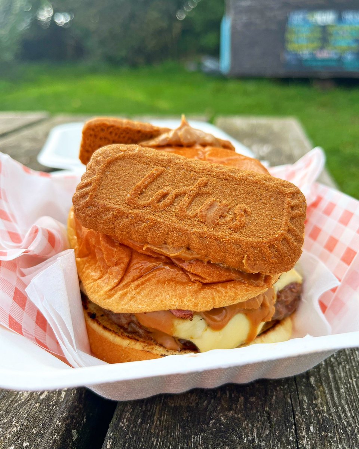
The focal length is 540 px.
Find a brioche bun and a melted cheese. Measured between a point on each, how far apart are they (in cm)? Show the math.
Brioche bun: at (153, 286), depth: about 18.0 cm
Melted cheese: at (231, 327), depth: about 18.8 cm
Difference across the image: about 3.1 cm
Depth difference = 18.8 - 18.0 = 0.8 cm
Distance = sqrt(difference across the image^2 + depth difference^2) = sqrt(3.1^2 + 0.8^2) = 3.2 cm
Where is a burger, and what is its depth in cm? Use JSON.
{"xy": [181, 244], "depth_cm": 17.2}
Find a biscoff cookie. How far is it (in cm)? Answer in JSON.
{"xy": [193, 207], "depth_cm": 17.4}
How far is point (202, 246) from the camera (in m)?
0.170
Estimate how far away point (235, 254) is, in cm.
16.9
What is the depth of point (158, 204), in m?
0.174
